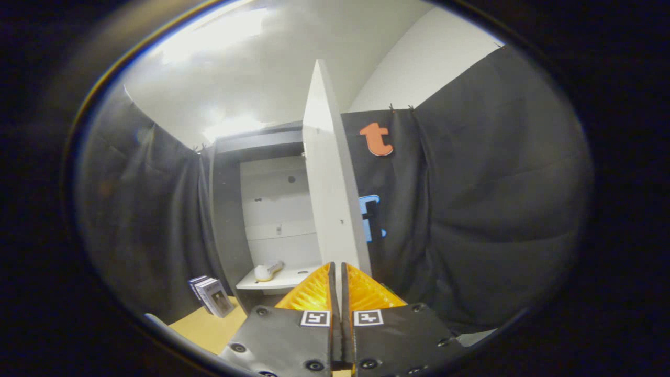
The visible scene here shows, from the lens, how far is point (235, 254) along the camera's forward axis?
537 mm

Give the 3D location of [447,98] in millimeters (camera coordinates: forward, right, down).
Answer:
(707, 643, -663)

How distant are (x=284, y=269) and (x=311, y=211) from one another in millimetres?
340

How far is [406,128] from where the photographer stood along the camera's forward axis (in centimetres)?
99.9

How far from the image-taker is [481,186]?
616mm

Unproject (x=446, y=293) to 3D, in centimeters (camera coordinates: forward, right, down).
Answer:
(77.7, 70.2, 74.0)

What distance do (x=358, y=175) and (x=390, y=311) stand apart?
97.5 centimetres

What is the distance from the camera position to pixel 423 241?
0.942 m

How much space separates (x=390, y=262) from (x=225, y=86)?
2585mm

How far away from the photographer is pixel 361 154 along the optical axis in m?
1.022

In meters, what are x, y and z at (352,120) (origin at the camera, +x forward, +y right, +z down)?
(1.068, 0.083, -0.582)

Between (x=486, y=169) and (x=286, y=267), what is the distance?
1063 millimetres

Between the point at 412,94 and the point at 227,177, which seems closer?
the point at 227,177

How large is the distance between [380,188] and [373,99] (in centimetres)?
142.6

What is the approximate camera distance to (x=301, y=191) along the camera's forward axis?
82.7 cm

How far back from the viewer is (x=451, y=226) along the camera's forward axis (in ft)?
2.615

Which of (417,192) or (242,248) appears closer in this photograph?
(242,248)

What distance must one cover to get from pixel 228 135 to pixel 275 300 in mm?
847

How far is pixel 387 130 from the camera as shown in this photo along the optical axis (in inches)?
40.13

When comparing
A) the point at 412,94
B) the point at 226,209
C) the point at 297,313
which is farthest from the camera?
the point at 412,94

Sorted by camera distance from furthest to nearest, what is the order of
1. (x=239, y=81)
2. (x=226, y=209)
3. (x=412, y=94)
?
(x=239, y=81)
(x=412, y=94)
(x=226, y=209)

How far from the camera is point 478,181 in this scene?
24.87 inches

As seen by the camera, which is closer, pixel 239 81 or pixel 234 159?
pixel 234 159
